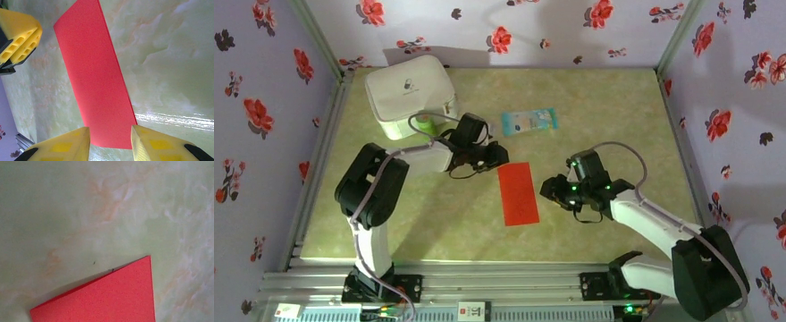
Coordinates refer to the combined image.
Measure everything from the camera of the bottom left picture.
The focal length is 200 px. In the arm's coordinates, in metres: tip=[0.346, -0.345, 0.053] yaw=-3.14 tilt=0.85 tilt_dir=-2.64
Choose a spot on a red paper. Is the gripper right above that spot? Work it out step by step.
Red paper: at (109, 305)
Going straight down, the gripper lands at: (82, 300)
Error right in the image: about 0.023 m
Error up in the image: about -0.009 m
Image right, in the arm's axes = (cos(yaw), sin(yaw)) = (cos(-3.14), sin(-3.14)) = (-1.000, -0.002)
Image up, in the arm's axes = (-sin(yaw), cos(yaw)) = (0.002, -1.000)
Move = error right * image right + error up * image up = 0.023 * (-1.000, -0.002) + (-0.009) * (0.002, -1.000) = (-0.023, 0.009) m
Goal = tip + move = (0.346, -0.345) + (-0.023, 0.009) = (0.323, -0.336) m
Distance to move = sqrt((-0.023)^2 + 0.009^2) = 0.025 m
Lined up (within 0.02 m)? 0.025 >= 0.02, so no
